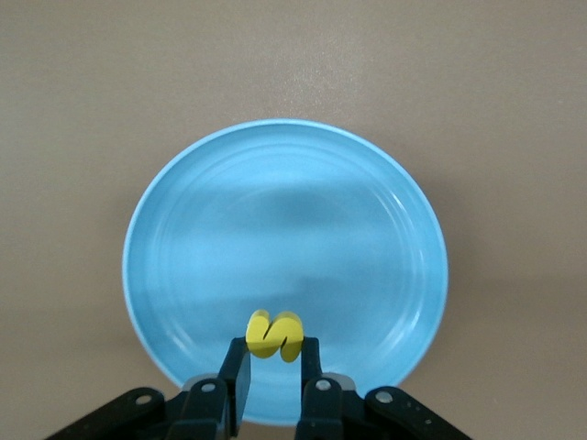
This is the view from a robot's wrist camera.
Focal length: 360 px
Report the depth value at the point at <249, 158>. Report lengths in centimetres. 21.3 centimetres
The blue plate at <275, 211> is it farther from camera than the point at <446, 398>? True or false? False
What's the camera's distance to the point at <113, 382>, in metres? 0.258 metres
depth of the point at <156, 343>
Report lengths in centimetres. 22.5 centimetres
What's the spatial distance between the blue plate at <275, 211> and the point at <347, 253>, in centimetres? 5.3 centimetres
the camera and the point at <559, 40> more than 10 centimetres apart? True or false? True
